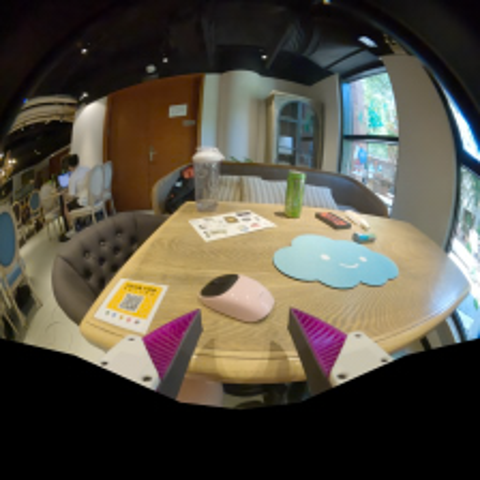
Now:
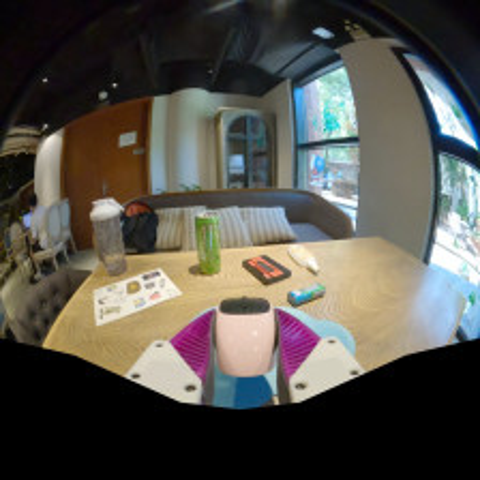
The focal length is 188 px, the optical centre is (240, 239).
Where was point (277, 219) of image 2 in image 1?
[325, 197]
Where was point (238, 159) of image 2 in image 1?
[288, 140]
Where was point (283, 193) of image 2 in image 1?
[330, 176]
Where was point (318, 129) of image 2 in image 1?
[363, 124]
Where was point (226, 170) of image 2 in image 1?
[275, 149]
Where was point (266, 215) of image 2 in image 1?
[316, 192]
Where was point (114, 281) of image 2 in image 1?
[207, 216]
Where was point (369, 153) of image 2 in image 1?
[406, 153]
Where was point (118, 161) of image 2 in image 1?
[168, 130]
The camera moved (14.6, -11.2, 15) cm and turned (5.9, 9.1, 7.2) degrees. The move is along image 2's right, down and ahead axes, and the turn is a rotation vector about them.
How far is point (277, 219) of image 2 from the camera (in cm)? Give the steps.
Match in image 1: (325, 197)
Lens distortion: too large to triangulate
Depth by eye ≈ 134.1 cm
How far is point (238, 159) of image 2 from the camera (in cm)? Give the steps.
Match in image 1: (288, 140)
Lens distortion: too large to triangulate
Depth by eye ≈ 242.3 cm
